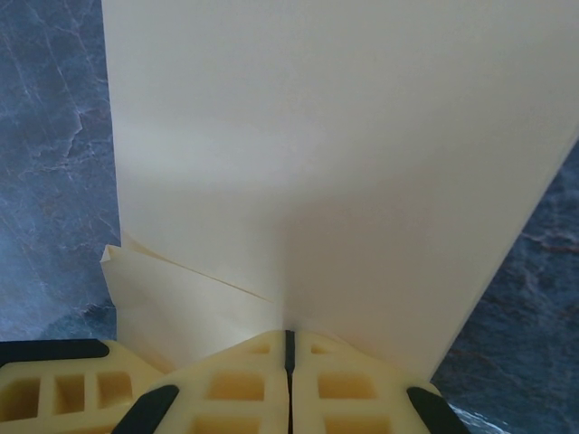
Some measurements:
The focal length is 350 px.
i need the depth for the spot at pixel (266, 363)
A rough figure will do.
7 cm.
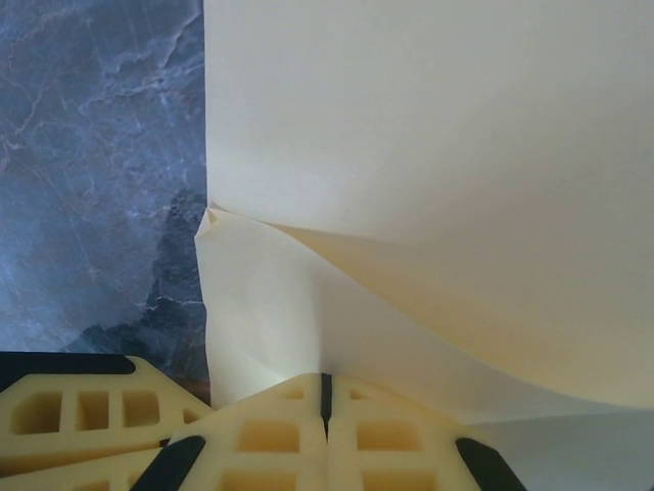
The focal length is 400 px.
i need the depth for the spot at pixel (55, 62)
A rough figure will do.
11 cm.
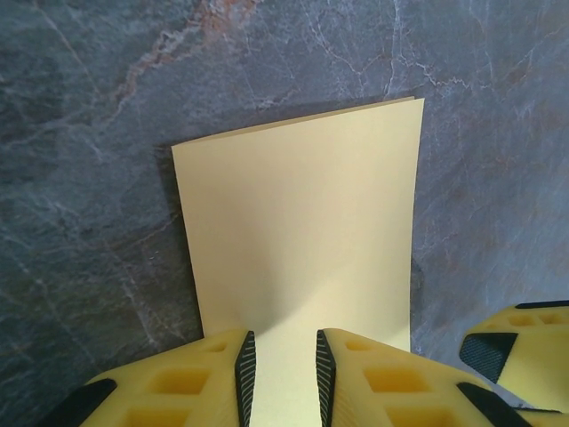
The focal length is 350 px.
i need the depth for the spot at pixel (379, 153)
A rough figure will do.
12 cm.
